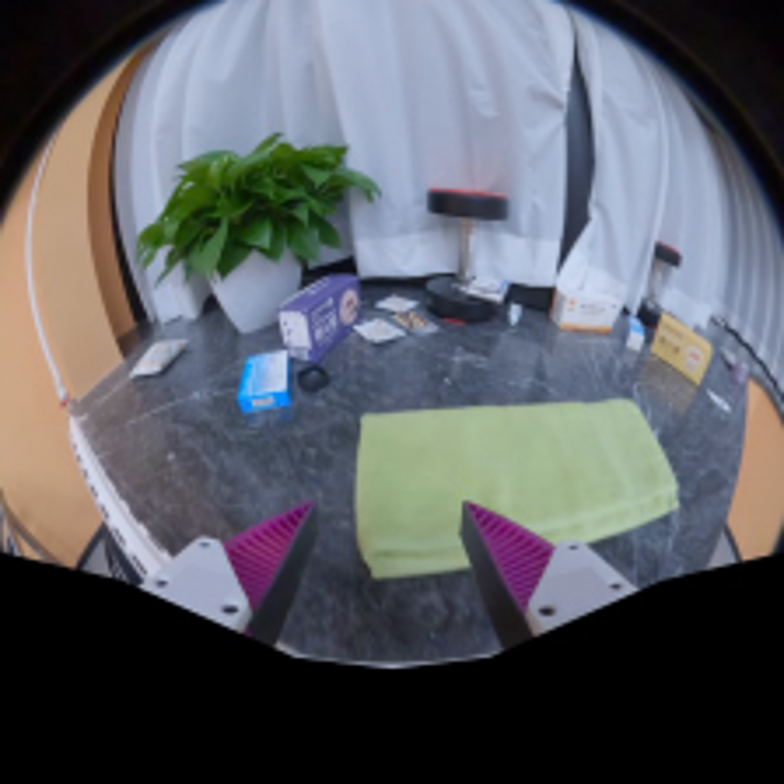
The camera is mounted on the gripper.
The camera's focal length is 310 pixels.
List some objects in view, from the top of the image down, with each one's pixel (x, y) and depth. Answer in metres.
1. black round object: [442, 201], 0.468 m
2. potted green plant: [250, 225], 0.402 m
3. black round object: [446, 299], 0.581 m
4. white packet: [397, 306], 0.653 m
5. purple box: [327, 309], 0.486 m
6. white orange box: [572, 309], 0.566 m
7. white packet: [376, 330], 0.563 m
8. white packet: [159, 355], 0.505 m
9. black round object: [313, 376], 0.455 m
10. blue box: [264, 383], 0.410 m
11. green towel: [596, 470], 0.273 m

